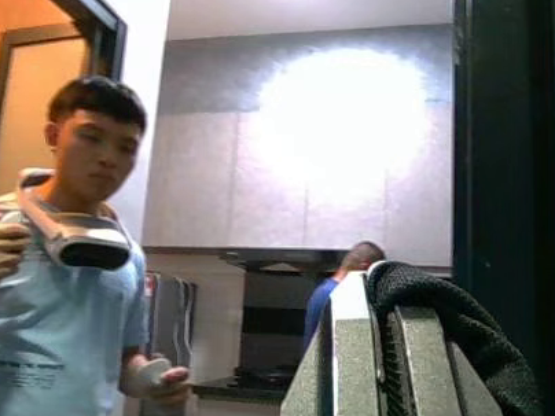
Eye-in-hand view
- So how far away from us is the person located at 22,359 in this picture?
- It's 103.6 cm away.
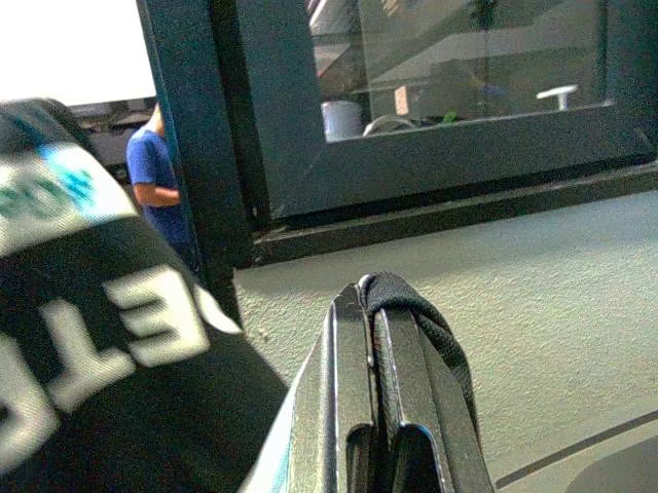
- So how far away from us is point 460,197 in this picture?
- It's 46.0 cm away.
